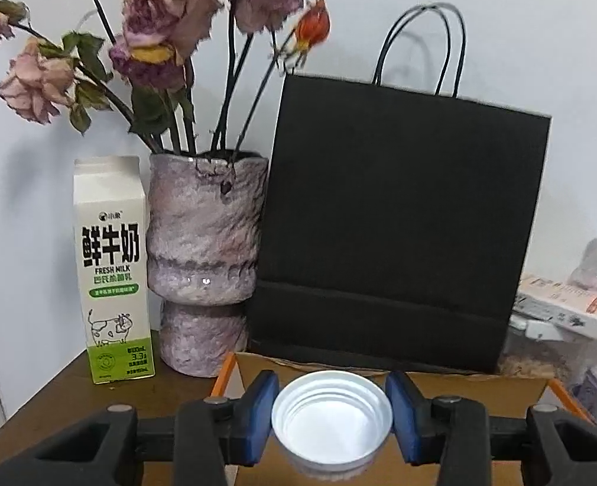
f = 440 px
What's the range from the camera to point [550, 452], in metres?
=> 0.069 m
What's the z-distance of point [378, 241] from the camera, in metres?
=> 0.410 m
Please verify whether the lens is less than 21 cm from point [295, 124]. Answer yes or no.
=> no
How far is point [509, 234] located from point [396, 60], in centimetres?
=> 23.9 cm
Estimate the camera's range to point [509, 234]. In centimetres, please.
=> 37.8 cm
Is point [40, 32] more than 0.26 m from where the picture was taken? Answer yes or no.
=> yes
